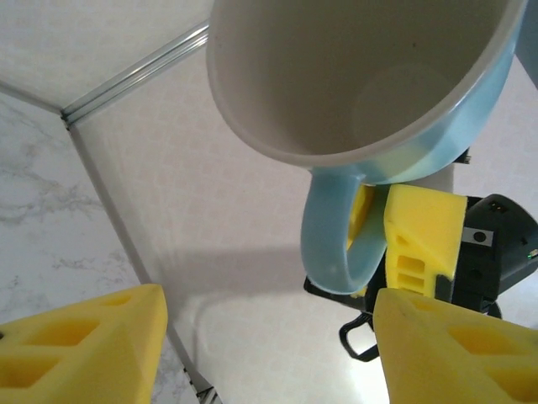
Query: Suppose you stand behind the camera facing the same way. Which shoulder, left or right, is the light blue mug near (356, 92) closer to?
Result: Right
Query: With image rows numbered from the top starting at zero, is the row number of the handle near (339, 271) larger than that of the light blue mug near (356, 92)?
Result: Yes
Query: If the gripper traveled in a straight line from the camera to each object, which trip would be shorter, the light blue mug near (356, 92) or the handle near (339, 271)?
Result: The handle
